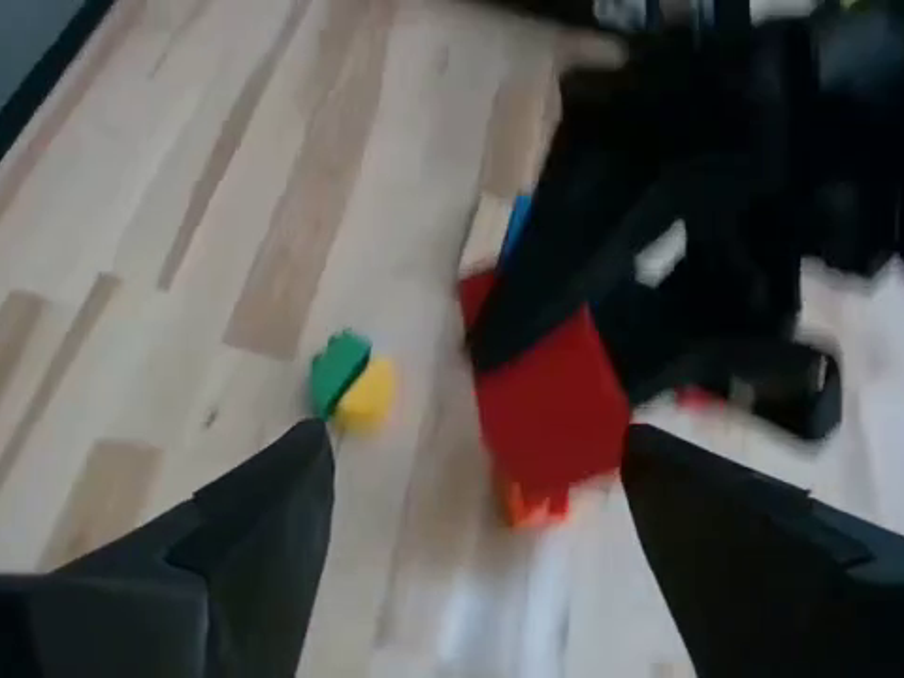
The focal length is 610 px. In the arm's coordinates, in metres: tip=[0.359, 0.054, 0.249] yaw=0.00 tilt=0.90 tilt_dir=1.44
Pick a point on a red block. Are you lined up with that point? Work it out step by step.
Red block: at (554, 411)
Spot straight below the gripper: (372, 617)
Gap right in the image ≈ 0.020 m
Gap up in the image ≈ 0.017 m
Image right, in the arm's axes = (cos(yaw), sin(yaw)) = (cos(0.00), sin(0.00)) = (1.000, 0.000)
Image up, in the arm's axes = (-sin(yaw), cos(yaw)) = (0.000, 1.000)
Move = gap right * image right + gap up * image up = 0.020 * (1.000, 0.000) + 0.017 * (0.000, 1.000) = (0.020, 0.017) m
Goal = tip + move = (0.359, 0.054) + (0.020, 0.017) = (0.379, 0.071) m
Length of the move = sqrt(0.020^2 + 0.017^2) = 0.026 m
Lined up (within 0.02 m)? 0.026 >= 0.02, so no
